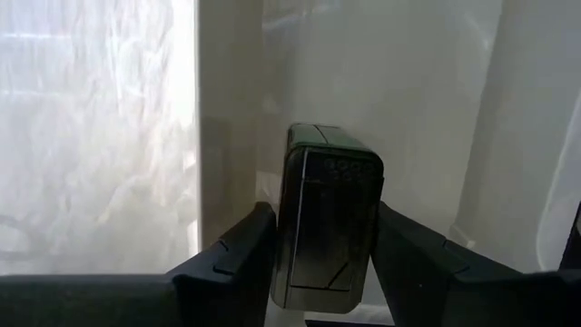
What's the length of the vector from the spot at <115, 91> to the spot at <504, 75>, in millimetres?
219
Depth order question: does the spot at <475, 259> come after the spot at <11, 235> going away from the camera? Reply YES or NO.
NO
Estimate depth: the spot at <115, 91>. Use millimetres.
169
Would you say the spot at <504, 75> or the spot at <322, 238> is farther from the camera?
spot at <504, 75>
